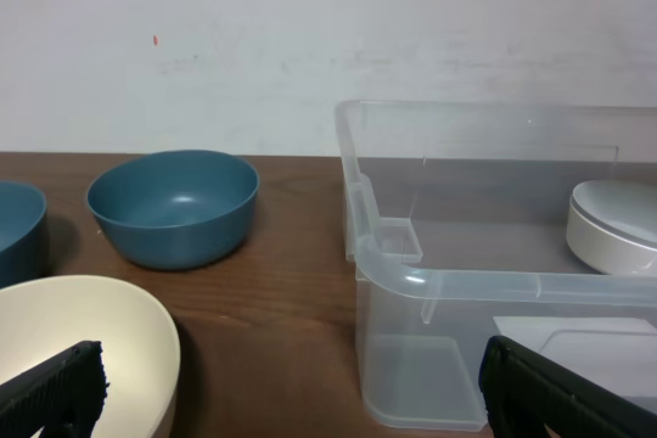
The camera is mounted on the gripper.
gap fingertips the container at (x=465, y=172):
374 mm
lateral correction for the blue bowl at (x=173, y=200):
left by 133 mm
the blue bowl at (x=173, y=200) depth value:
469 mm
